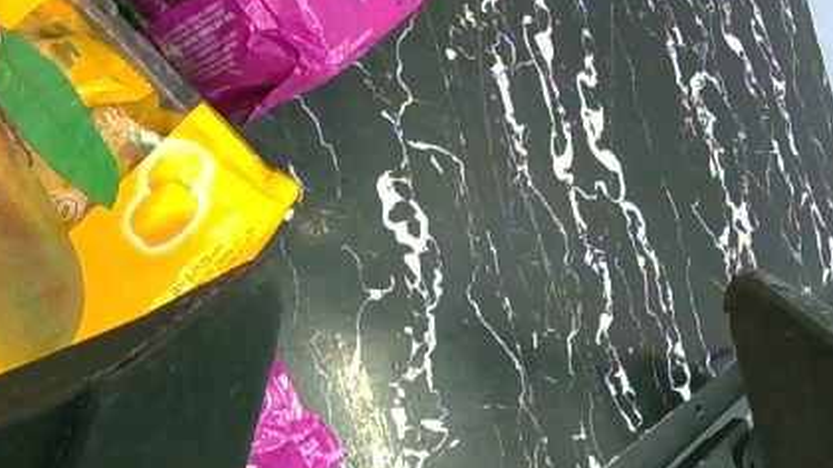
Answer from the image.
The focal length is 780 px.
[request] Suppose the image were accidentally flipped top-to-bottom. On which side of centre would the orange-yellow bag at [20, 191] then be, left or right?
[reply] left
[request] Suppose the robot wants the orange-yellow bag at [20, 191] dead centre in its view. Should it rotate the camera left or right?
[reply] left
